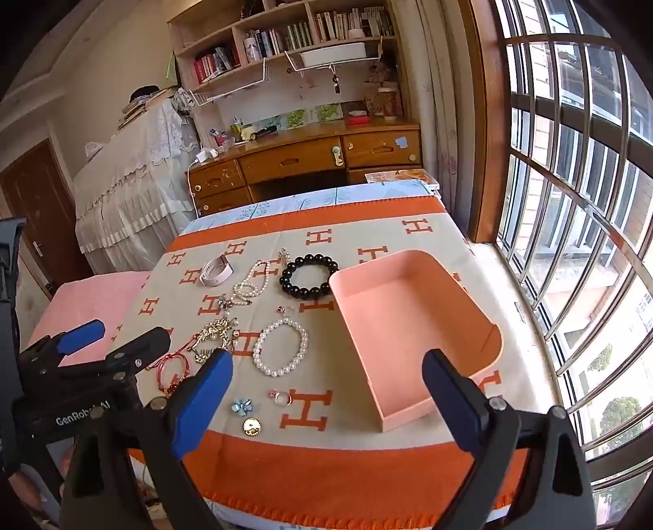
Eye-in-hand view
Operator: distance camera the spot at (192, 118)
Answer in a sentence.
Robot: Along the camera's viewing axis, the spot at (192, 118) is 1.107 metres out.
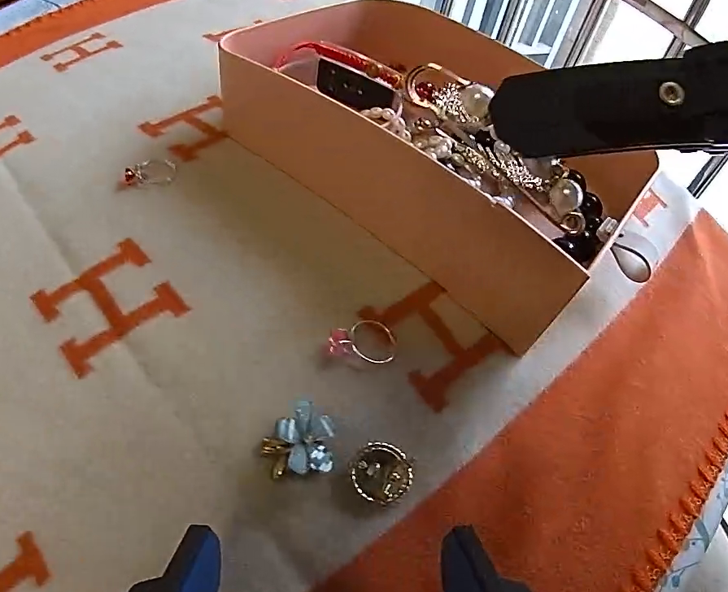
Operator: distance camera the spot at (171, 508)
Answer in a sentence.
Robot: Along the camera's viewing axis, the spot at (171, 508) is 0.124 metres out.
